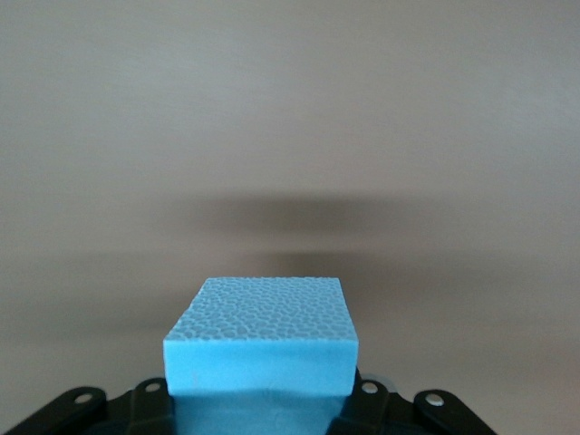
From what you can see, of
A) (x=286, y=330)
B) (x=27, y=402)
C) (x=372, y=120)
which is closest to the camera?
(x=286, y=330)

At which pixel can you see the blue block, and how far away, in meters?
[263,336], 0.113 meters

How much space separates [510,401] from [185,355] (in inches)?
15.02

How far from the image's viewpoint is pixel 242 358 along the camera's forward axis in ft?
0.36

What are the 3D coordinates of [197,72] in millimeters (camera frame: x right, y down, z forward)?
(-70, -110, 257)

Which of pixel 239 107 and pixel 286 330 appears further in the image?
pixel 239 107

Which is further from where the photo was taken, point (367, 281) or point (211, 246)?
point (367, 281)

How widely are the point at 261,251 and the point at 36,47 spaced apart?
0.711 feet

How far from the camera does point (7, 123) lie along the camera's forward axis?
25.1cm

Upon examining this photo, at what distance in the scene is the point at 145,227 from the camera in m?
0.28

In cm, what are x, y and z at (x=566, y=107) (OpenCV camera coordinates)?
(22.9, -9.5, 29.1)

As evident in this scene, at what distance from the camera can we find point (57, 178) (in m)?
0.26

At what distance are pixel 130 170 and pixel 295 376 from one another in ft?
0.72

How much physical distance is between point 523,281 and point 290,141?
0.827ft

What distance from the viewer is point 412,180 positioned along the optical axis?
0.29 m

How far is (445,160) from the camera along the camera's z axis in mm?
292

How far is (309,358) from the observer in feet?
0.36

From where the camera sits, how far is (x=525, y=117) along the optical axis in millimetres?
290
